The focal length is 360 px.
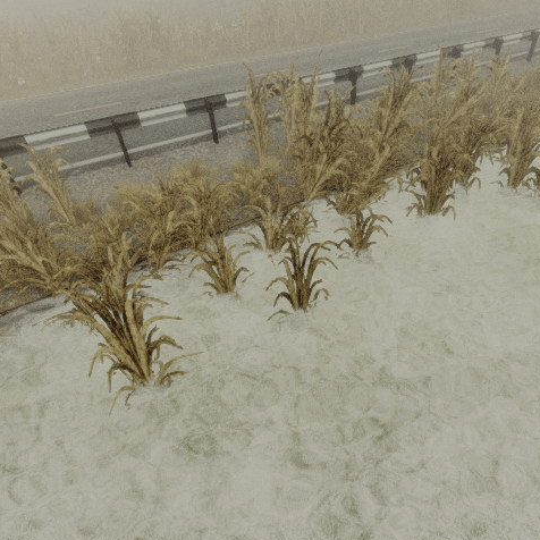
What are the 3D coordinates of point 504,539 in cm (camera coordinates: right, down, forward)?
(203, 234, 296)

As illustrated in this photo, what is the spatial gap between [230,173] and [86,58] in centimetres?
1232

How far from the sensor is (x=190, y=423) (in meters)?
4.10

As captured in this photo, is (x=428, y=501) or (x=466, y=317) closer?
(x=428, y=501)

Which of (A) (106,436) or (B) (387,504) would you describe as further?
(A) (106,436)

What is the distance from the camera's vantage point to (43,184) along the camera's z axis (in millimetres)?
5549

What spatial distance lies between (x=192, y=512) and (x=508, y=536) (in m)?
2.84

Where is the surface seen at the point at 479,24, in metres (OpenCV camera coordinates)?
(10.76, -12.54, 18.42)

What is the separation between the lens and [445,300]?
5.21m

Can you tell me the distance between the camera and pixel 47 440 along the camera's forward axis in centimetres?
409

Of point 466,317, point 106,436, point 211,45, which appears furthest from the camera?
point 211,45

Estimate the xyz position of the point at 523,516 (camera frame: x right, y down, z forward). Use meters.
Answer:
(2.28, 2.22, 3.07)

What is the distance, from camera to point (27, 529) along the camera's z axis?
11.2 feet

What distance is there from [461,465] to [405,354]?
1.39 meters

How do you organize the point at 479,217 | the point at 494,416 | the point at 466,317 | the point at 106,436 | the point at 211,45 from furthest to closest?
the point at 211,45
the point at 479,217
the point at 466,317
the point at 106,436
the point at 494,416

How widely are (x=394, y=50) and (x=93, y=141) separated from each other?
39.5ft

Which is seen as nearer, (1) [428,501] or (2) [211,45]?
(1) [428,501]

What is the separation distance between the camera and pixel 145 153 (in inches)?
322

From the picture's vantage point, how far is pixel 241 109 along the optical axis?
9.83 meters

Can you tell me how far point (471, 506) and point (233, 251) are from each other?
14.8 feet

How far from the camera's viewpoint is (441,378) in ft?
13.8

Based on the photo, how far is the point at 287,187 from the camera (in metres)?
6.76

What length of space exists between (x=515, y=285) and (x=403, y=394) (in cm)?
277
